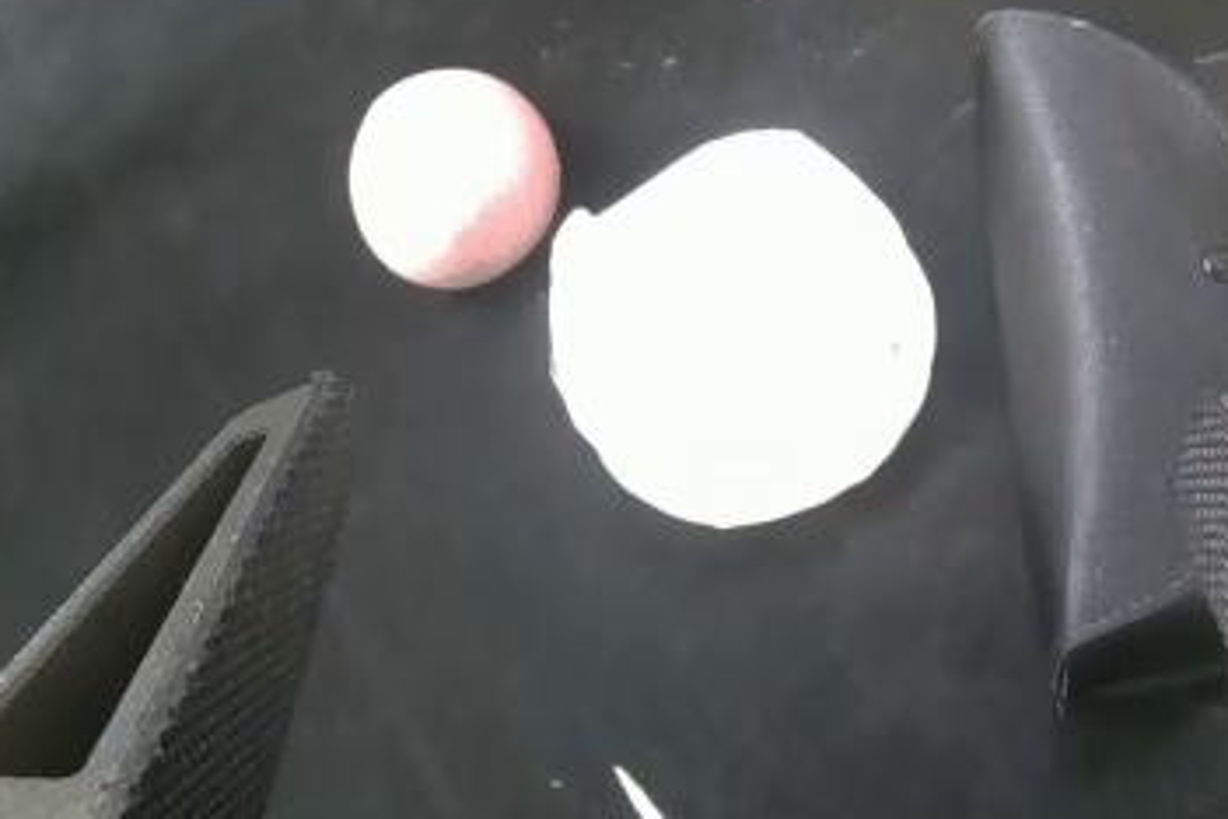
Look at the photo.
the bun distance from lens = 14 in
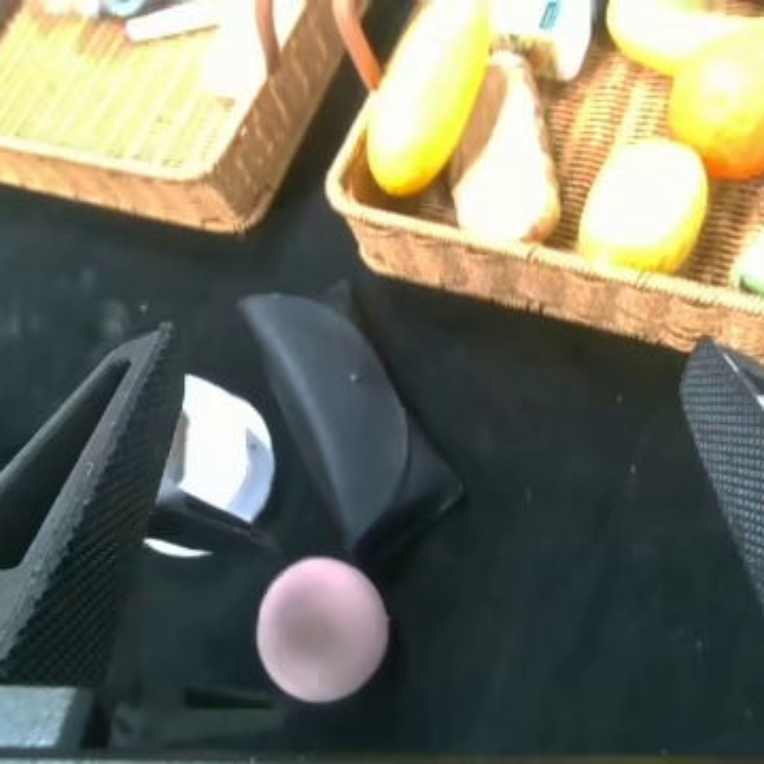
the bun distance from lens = 13 in
